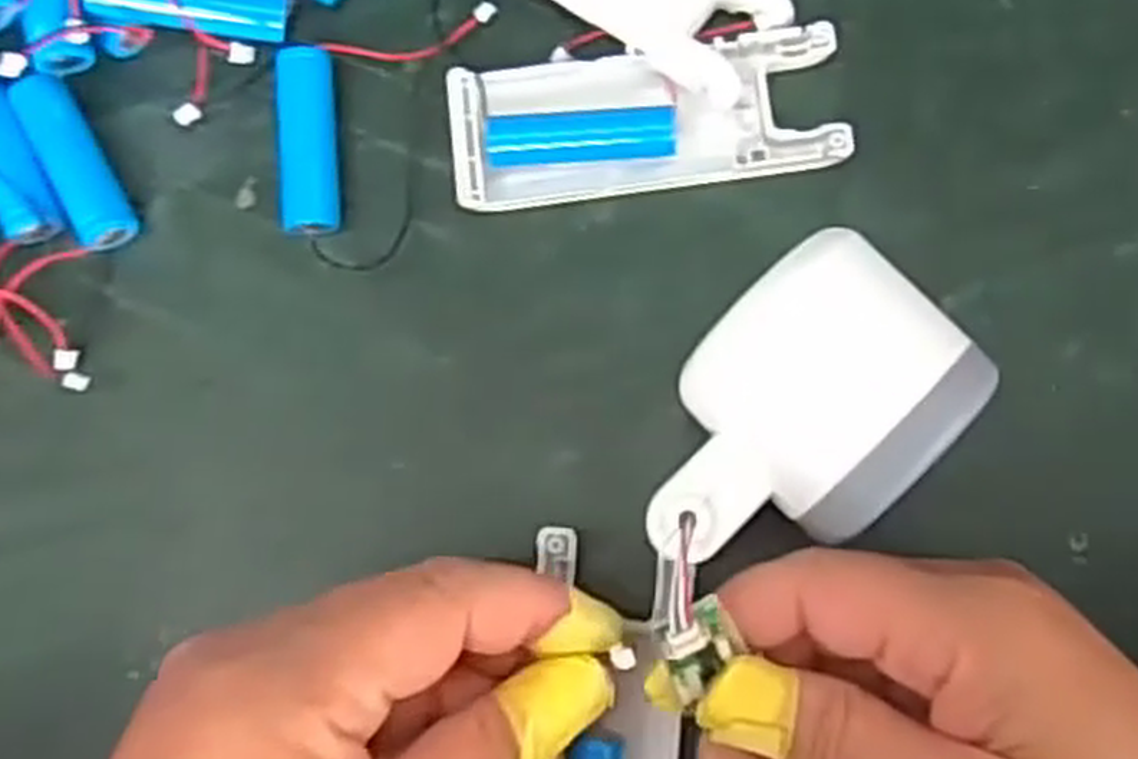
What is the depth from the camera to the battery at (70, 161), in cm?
30.4
